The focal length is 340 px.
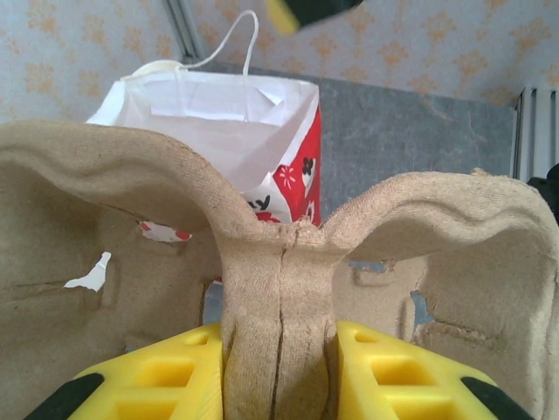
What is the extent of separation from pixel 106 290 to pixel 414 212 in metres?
0.107

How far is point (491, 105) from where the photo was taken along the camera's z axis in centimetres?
62.0

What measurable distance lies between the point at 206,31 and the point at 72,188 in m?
0.835

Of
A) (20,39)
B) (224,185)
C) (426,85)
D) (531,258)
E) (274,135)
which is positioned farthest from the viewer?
(426,85)

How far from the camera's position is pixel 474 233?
0.301 ft

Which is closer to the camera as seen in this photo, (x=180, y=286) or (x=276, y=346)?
(x=276, y=346)

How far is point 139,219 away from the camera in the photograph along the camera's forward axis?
11.7cm

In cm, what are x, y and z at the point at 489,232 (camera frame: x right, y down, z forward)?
(5.9, 0.6, 9.3)

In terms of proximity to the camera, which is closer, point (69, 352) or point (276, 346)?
point (276, 346)

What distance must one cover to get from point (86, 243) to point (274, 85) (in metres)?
0.247

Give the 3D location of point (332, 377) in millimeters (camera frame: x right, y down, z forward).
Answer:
(13, 39, 79)

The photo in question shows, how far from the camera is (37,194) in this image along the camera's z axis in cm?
10.3

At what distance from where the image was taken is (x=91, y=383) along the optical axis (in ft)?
0.200

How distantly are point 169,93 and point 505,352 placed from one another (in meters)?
0.352

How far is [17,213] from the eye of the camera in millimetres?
103

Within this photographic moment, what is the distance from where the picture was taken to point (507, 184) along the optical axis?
0.091 m

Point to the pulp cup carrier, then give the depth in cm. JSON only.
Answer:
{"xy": [279, 263], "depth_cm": 7.9}

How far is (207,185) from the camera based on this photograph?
0.074m
